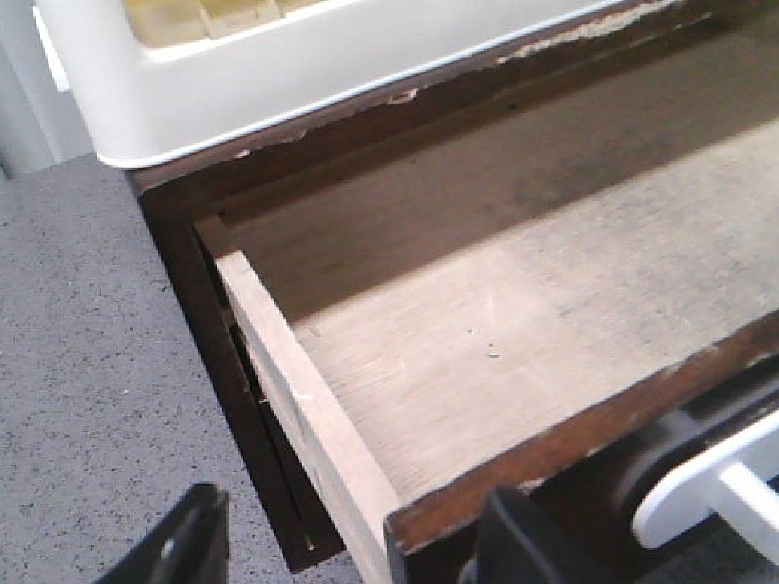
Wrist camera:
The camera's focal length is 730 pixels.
**When packing items in order from the camera's right side to its left side, would the gripper be packed before the white handle at x=739, y=477?**
No.

**If the image were rotated by four quarter turns, would the drawer at x=545, y=329 sit on the right or left?**
Right.

